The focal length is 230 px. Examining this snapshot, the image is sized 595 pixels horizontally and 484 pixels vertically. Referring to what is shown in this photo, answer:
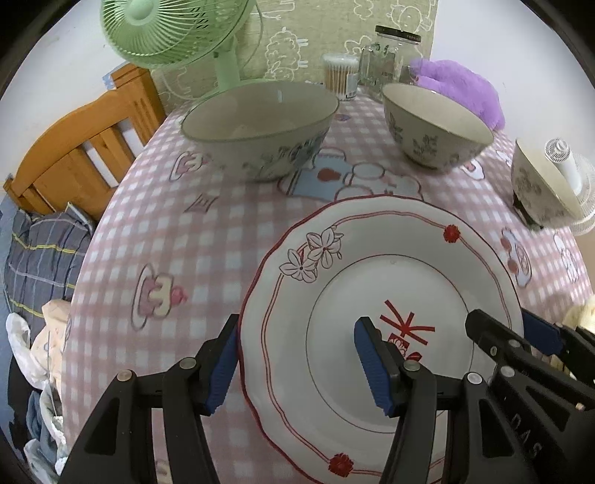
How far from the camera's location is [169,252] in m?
0.17

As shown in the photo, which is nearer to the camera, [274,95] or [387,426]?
[387,426]

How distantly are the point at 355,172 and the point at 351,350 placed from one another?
0.522 ft

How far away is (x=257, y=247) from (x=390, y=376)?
0.13m

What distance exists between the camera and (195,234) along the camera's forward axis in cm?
17.4

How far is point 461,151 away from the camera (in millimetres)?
146

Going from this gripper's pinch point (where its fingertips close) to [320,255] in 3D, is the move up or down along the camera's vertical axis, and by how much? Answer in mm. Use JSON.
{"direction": "up", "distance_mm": 37}

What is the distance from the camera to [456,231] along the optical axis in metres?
0.13

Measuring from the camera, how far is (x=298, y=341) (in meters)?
0.12

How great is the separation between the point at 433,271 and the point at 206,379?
0.15 metres

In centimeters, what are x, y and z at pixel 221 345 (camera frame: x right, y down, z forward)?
(-3.3, 3.6, 8.8)

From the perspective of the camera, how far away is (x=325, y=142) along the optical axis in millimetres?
229

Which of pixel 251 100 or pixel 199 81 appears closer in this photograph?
pixel 251 100

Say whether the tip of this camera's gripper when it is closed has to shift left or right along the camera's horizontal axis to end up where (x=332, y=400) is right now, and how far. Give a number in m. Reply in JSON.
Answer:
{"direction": "right", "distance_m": 0.019}

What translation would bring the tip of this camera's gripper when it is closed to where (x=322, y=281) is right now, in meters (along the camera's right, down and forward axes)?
(0.013, -0.023, 0.001)

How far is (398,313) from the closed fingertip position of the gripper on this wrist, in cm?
6.2

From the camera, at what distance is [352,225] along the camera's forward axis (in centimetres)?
13.5

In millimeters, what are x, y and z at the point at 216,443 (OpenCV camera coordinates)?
(-51, 113, 100)

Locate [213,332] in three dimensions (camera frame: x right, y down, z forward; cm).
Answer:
(-5.7, 4.7, 13.7)

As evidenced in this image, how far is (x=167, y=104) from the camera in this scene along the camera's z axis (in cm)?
34.7

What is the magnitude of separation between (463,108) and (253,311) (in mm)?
303

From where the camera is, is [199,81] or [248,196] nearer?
[248,196]

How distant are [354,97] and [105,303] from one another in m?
0.43

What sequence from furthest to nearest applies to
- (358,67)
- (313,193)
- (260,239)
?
(358,67) > (313,193) > (260,239)

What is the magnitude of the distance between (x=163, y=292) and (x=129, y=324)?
0.04 m

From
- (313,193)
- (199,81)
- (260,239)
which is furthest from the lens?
(199,81)

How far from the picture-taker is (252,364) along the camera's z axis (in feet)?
0.32
